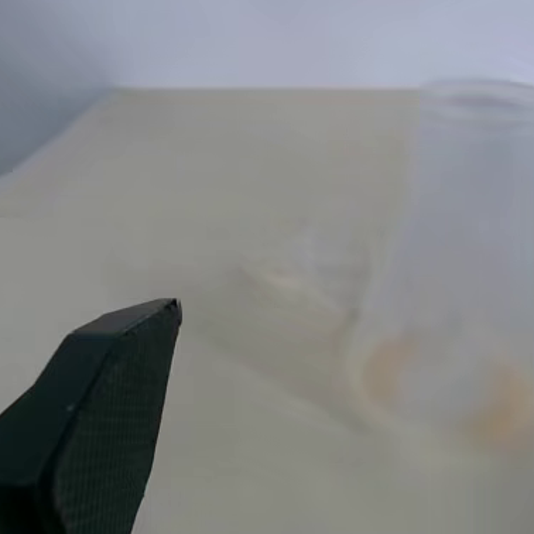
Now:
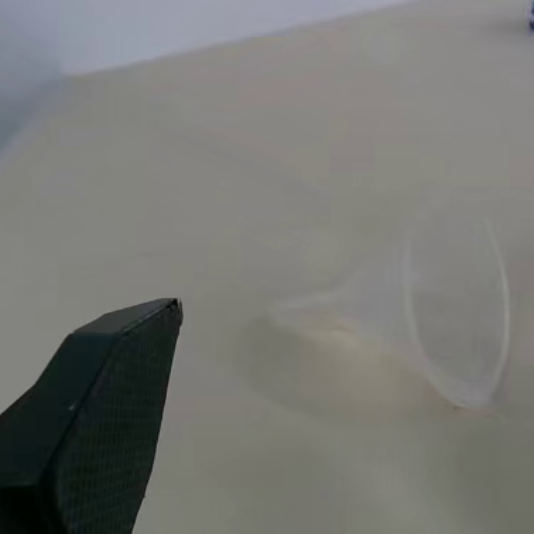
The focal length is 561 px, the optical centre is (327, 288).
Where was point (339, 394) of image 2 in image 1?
[271, 300]
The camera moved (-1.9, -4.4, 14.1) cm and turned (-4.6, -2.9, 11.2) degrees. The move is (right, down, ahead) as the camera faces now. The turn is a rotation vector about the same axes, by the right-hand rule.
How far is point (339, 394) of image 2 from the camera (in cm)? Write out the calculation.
Match in image 1: (271, 300)
Lens distortion: small
With the camera's turn undone = (271, 300) rotated by (4.6, 2.9, -11.2) degrees = (298, 263)
Shift in y = 263 − 394 = -131 px
Pixels from centre = 263 − 288 = -25 px
Depth = (focal length × move down − pixels from centre × move ahead) ÷ shift = (561 × (-4.4) − (-25) × 14.1) ÷ (-131) = (-2468.4 − (-352.5)) ÷ (-131) = -2115.9 ÷ (-131) = 16.2 cm
